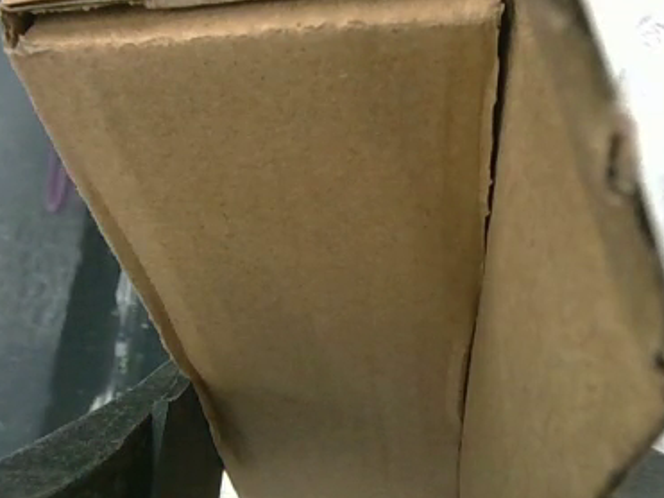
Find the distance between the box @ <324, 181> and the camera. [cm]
Roughly 7.8 cm from the viewpoint.
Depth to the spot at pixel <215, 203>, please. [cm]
The depth is 8.2 cm.
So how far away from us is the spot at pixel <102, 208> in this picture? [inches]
It's 3.4 in away.
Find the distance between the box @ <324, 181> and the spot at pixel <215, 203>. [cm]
About 1.3 cm.
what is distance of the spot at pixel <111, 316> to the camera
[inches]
Somewhere near 19.1 in.
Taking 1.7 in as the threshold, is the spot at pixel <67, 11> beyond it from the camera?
Yes.
